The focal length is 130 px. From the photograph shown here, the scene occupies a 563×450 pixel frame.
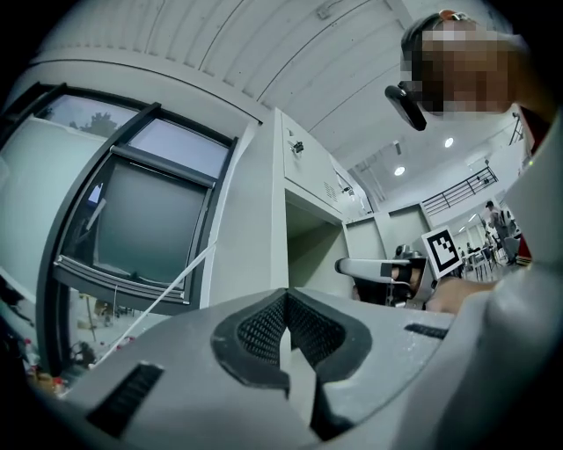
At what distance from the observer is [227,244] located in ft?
1.254

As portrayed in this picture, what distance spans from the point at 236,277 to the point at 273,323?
0.692 feet

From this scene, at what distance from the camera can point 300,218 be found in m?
0.424

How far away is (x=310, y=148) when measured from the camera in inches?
18.88

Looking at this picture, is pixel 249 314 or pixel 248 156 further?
pixel 248 156

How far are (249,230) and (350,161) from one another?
1.960 meters

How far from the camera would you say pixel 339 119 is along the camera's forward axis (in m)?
1.361

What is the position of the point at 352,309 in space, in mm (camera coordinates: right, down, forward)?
(42, 52, 67)

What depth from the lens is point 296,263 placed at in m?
0.536

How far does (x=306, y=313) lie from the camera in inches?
3.09

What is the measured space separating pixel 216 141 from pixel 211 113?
298 mm

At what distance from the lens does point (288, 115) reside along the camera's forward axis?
1353 millimetres

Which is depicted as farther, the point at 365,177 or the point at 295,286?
the point at 365,177

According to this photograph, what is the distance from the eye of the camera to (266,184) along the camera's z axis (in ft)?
0.880

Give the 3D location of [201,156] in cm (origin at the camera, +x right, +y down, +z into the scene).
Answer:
(-79.0, -64.7, 108.5)

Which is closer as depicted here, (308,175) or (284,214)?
(284,214)

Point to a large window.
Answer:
[132, 220]

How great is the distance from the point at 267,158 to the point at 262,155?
0.060 meters
